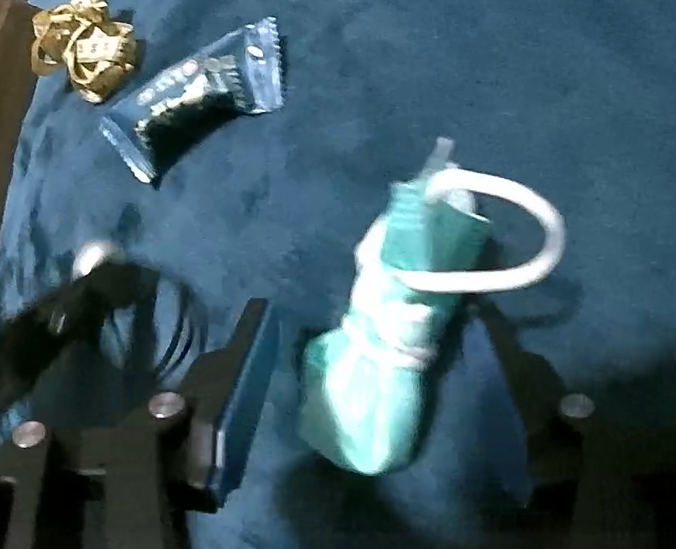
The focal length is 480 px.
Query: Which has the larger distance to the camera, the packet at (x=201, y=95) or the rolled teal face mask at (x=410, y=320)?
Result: The packet
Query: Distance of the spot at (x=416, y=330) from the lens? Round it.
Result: About 0.11 m
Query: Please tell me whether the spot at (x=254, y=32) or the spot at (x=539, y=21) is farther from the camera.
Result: The spot at (x=254, y=32)
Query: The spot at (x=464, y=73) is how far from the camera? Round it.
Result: About 0.14 m
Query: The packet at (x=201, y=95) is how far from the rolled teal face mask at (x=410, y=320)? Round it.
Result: About 0.12 m
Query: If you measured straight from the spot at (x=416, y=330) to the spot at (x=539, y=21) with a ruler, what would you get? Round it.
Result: About 0.11 m
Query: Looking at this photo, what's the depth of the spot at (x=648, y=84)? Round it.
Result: About 0.11 m
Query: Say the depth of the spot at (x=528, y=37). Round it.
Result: About 0.13 m
